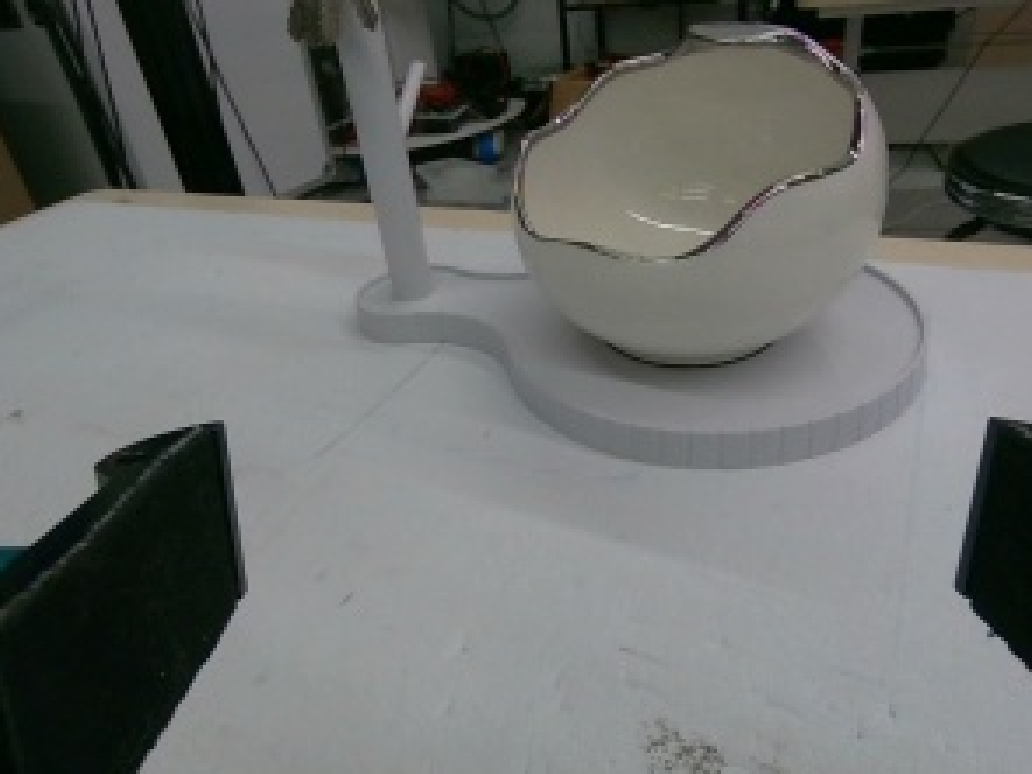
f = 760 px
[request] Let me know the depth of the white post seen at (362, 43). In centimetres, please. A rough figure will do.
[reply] Close to 30 cm.
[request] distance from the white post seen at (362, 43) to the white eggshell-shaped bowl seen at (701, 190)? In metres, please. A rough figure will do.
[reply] Approximately 0.15 m.
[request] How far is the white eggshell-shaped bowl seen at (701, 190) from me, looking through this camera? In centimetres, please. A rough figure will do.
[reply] Its depth is about 31 cm.
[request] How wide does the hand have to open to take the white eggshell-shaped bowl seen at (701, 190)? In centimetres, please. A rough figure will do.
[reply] The white eggshell-shaped bowl seen at (701, 190): about 12 cm.
